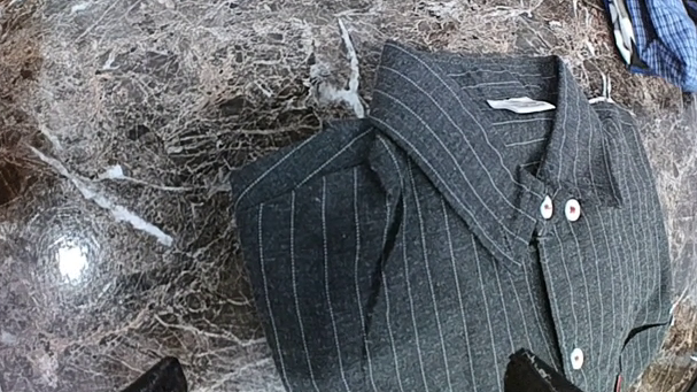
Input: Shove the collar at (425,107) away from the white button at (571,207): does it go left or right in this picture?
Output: left
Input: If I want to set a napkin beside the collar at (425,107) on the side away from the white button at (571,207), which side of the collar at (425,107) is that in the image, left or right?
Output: left
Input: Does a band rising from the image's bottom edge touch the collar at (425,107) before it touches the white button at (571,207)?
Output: no
